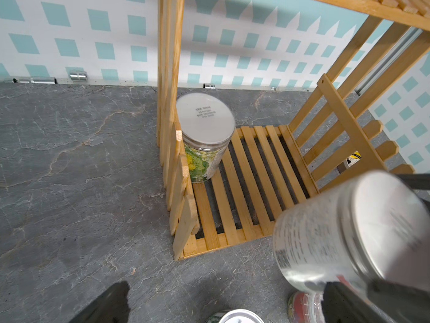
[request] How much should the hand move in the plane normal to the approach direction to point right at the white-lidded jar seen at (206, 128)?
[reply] left by 2.1 cm and up by 2.3 cm
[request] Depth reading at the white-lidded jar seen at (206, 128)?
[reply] roughly 26.5 cm
